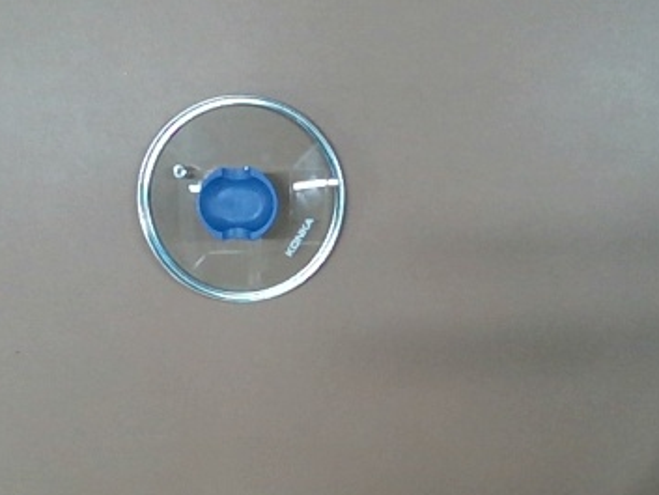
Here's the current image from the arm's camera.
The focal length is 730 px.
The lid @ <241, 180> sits 22.1 inches from the camera.
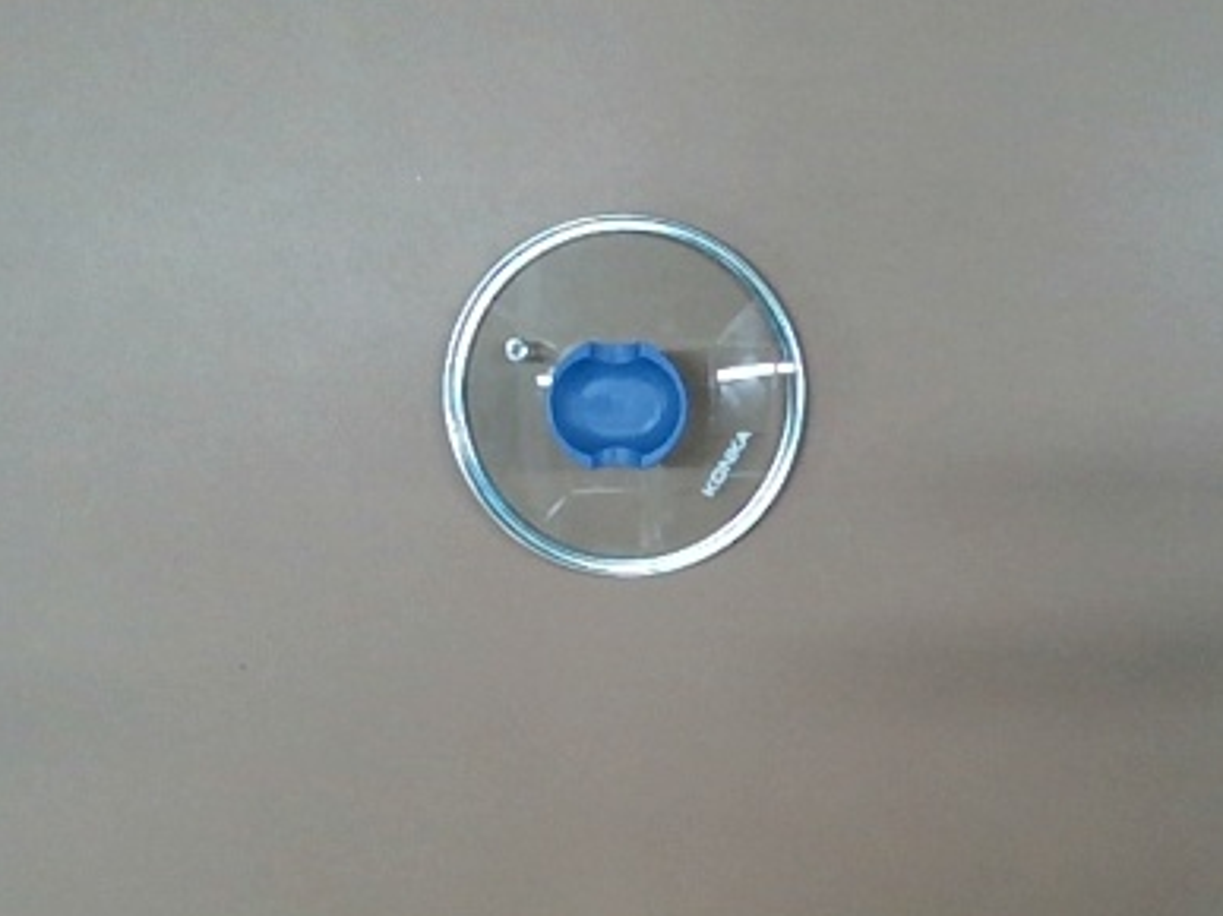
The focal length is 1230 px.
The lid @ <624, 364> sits 21.4 inches from the camera.
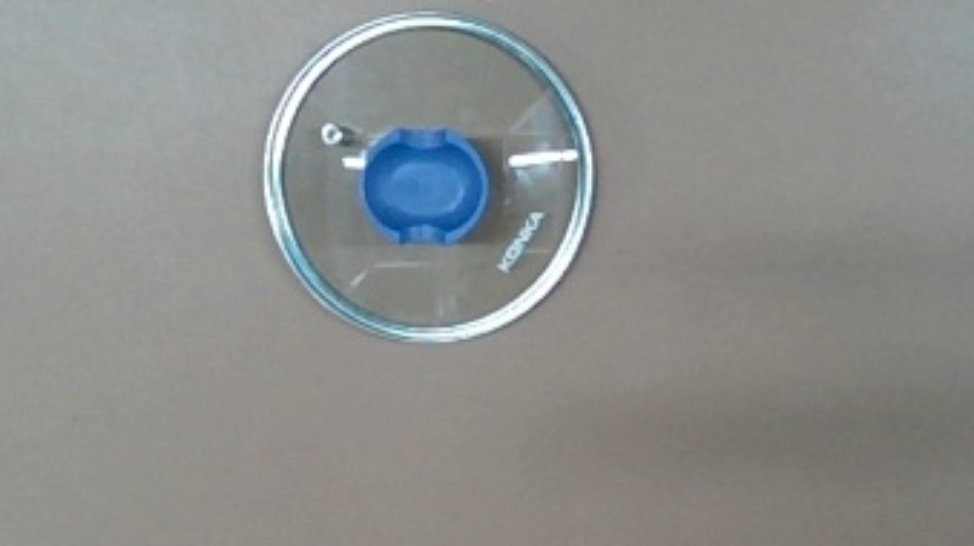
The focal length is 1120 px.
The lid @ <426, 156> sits 21.3 inches from the camera.
